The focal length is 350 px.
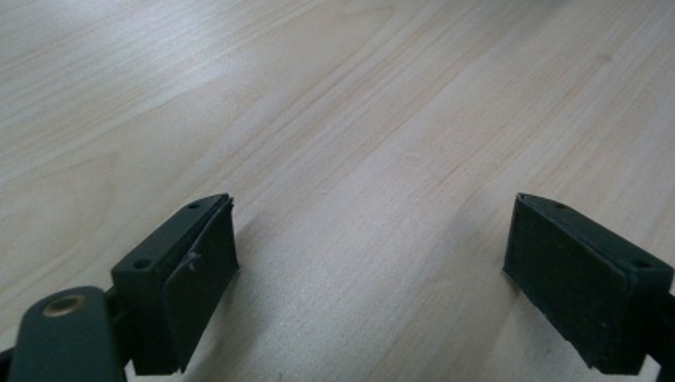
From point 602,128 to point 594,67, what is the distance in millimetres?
33

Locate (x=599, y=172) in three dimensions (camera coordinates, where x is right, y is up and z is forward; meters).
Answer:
(0.090, 0.006, 0.119)

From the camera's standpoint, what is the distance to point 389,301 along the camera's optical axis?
0.103m

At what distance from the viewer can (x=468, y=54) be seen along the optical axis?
0.490ft

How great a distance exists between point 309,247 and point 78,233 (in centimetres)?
7.9

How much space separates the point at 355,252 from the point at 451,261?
0.099ft

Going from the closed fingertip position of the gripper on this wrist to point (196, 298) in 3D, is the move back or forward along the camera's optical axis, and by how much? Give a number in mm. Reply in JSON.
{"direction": "back", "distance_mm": 41}

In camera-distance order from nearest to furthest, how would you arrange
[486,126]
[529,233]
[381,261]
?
1. [529,233]
2. [381,261]
3. [486,126]

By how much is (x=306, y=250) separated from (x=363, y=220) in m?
0.021

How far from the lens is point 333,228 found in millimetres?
115

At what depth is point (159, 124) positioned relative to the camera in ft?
0.450

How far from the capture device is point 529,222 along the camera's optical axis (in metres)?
0.082

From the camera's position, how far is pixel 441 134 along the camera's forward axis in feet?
0.425

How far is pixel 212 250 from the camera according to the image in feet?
0.262

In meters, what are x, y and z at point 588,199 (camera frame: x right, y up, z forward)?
(0.083, -0.003, 0.113)

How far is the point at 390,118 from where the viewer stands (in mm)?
135

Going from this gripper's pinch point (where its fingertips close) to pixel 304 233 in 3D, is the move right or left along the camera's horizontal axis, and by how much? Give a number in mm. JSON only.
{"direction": "left", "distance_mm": 20}

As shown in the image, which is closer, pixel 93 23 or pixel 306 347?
pixel 306 347

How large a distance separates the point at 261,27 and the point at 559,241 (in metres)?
0.151

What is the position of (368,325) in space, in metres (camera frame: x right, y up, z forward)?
(0.009, -0.039, 0.100)

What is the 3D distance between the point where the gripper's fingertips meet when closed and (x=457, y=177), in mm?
35

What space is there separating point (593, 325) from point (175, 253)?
8.2 centimetres

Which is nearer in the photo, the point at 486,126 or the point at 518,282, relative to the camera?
the point at 518,282

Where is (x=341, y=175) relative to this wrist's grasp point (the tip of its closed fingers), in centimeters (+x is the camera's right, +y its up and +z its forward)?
(-0.8, 1.3, 1.1)

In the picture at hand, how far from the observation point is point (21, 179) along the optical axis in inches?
4.97

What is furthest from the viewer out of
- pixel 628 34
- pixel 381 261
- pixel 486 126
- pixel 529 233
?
pixel 628 34
